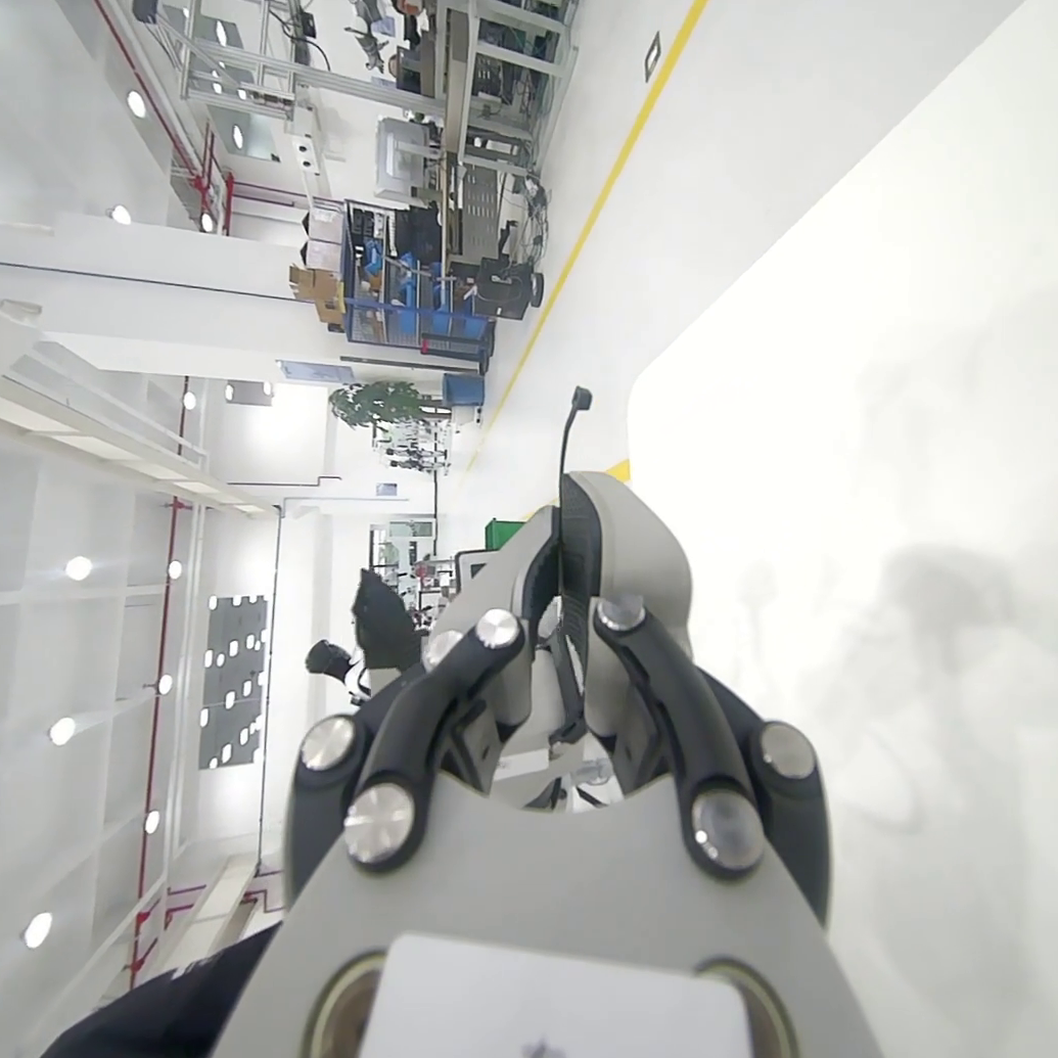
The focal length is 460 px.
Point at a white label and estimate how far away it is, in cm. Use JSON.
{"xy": [566, 1009], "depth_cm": 4.5}
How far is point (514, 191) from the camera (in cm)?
368.1
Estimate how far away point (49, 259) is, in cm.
392.6
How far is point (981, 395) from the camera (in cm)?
22.7
